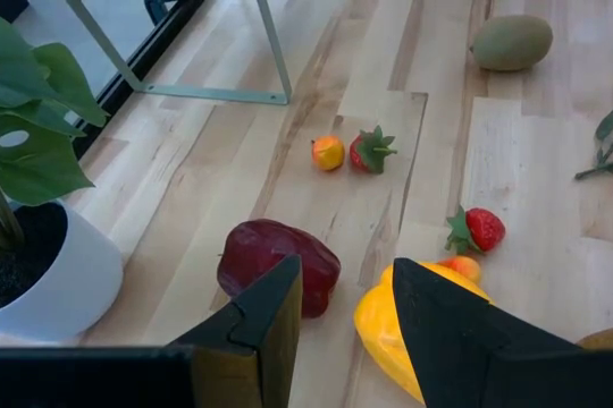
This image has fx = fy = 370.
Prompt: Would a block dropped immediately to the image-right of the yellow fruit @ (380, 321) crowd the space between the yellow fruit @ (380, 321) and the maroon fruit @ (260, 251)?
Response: no

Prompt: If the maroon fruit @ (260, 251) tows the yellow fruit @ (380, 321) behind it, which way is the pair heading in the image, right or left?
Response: left

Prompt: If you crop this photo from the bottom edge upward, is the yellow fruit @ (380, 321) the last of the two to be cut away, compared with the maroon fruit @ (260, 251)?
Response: no

